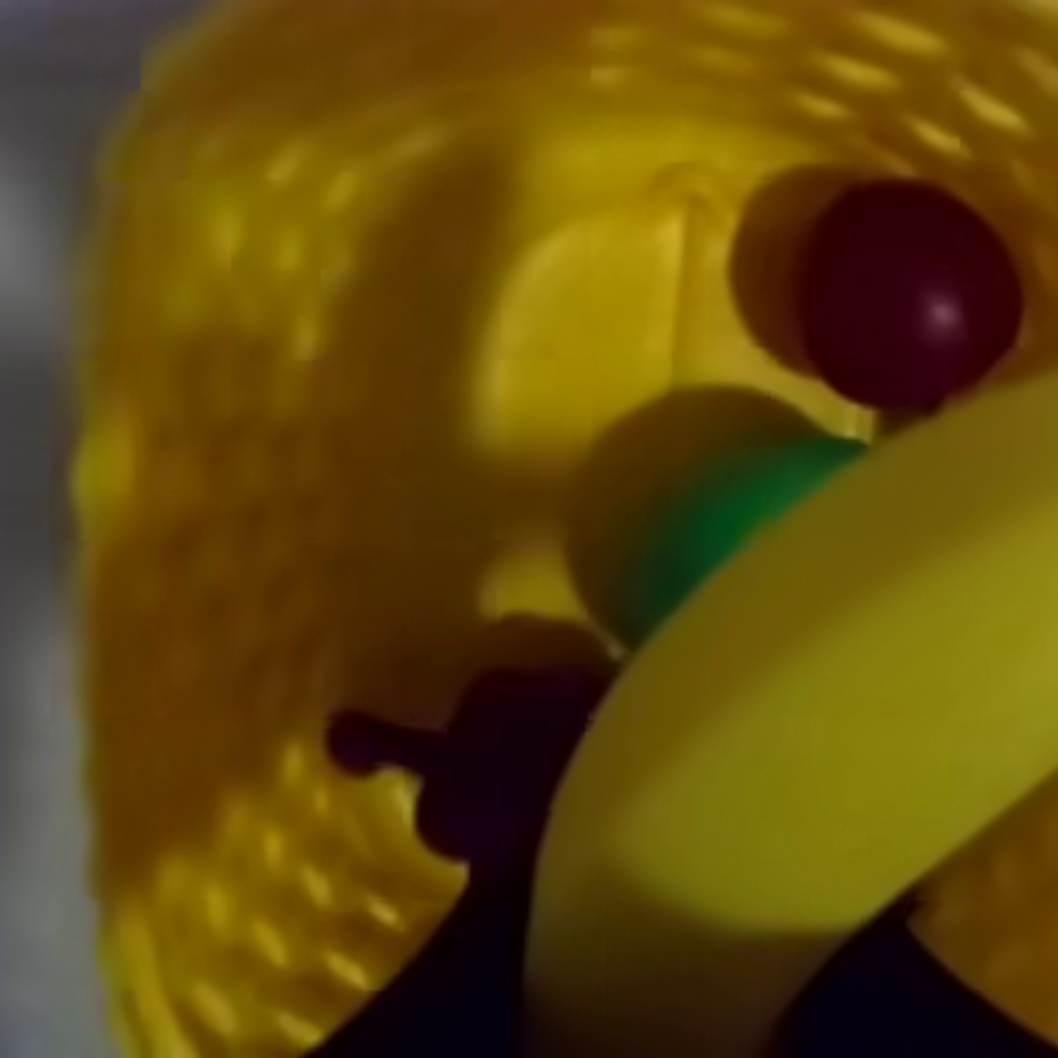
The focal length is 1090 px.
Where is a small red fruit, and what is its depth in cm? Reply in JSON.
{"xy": [907, 291], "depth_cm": 19.6}
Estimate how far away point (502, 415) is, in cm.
23.0
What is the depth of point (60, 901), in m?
0.269
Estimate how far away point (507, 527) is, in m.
0.235
